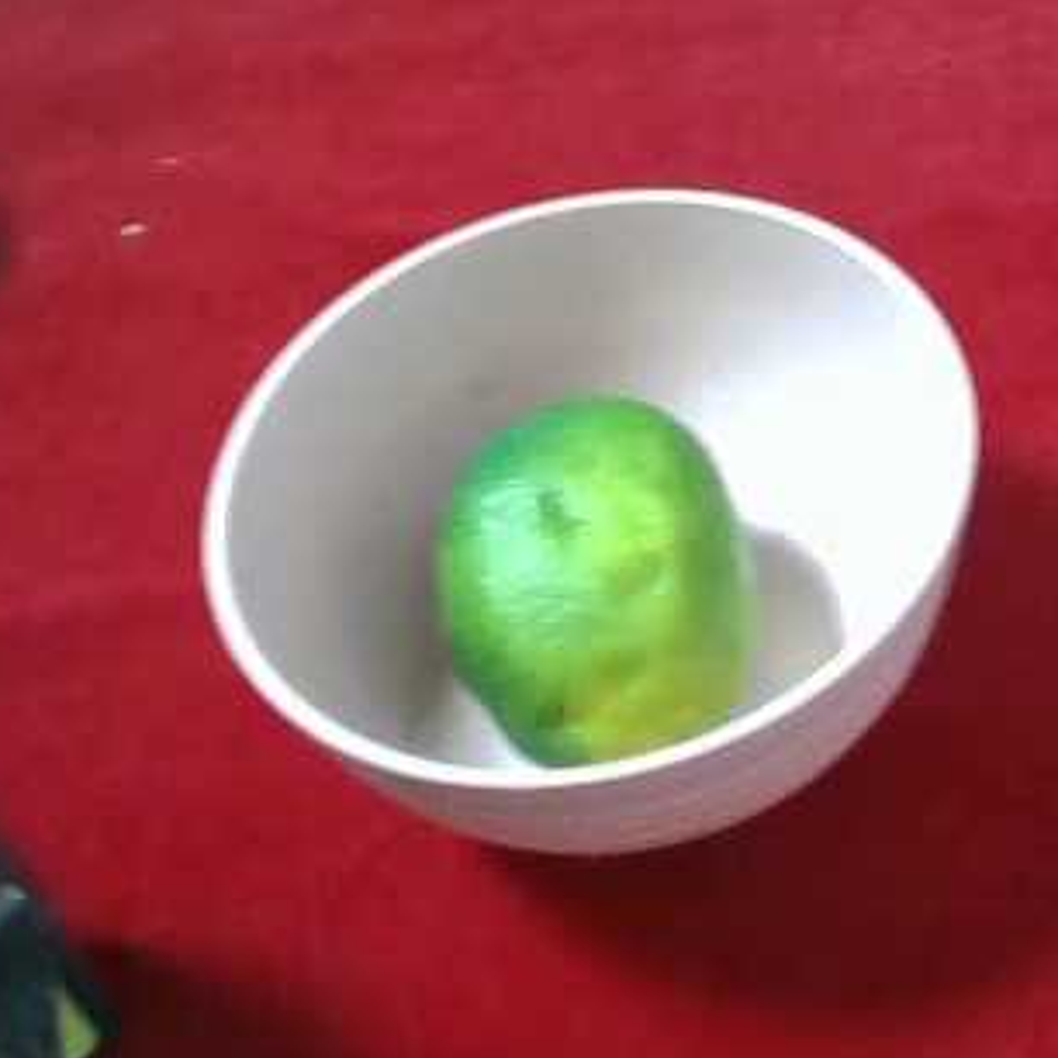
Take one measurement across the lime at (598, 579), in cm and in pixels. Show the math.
True span: about 6.0 cm
Edge pixels: (444, 611), (742, 551)
Apparent span = sqrt((742 - 444)^2 + (611 - 551)^2) = 304 px
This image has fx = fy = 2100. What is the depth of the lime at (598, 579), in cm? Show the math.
Distance = focal length * true span / apparent span = 2100 * 6.0 / 304 = 41.4 cm
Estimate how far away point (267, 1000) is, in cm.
42.2
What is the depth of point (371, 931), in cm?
42.8
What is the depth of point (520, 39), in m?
0.603
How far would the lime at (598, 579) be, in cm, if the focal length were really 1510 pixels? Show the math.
Distance = focal length * true span / apparent span = 1510 * 6.0 / 304 = 29.8 cm
